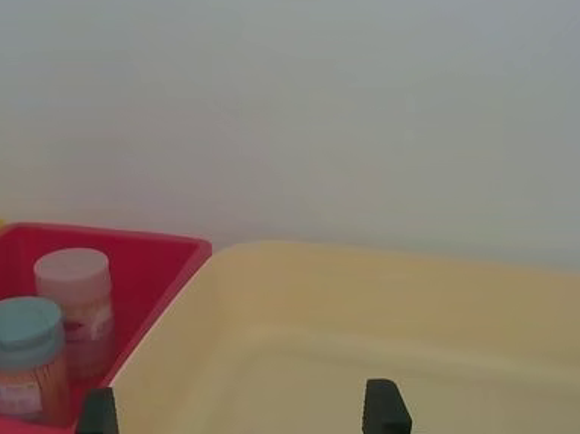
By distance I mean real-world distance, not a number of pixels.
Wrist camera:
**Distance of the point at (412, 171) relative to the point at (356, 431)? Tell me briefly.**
Just about 20.3 centimetres.

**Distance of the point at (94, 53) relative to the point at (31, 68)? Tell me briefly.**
Just about 6.1 centimetres.

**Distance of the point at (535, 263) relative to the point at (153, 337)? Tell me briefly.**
Just about 30.5 centimetres.

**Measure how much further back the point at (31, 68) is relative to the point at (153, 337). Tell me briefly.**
18.1 centimetres behind.

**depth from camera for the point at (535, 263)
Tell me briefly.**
Estimated at 47.1 centimetres.

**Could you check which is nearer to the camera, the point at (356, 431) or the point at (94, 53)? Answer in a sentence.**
The point at (356, 431) is in front.

